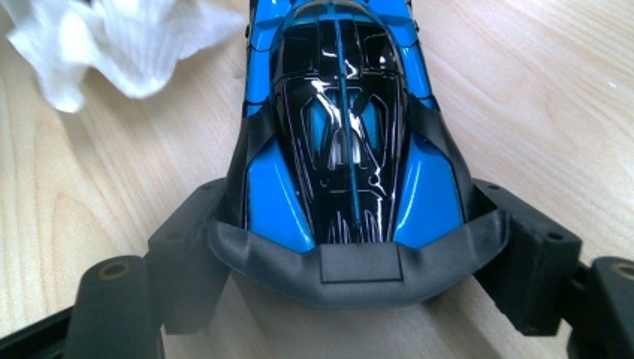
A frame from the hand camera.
Is distance camera to the surface at (x=210, y=178) smaller than 30 centimeters? (yes/no)

yes

How far is the surface at (x=42, y=109) from the car located at (x=347, y=127)?

13.3 centimeters

The surface at (x=42, y=109) and the car located at (x=347, y=127): which of them is farther from the lens?

the surface at (x=42, y=109)

Between the surface at (x=269, y=186) and the surface at (x=210, y=178), how far is it?

4.3 centimeters

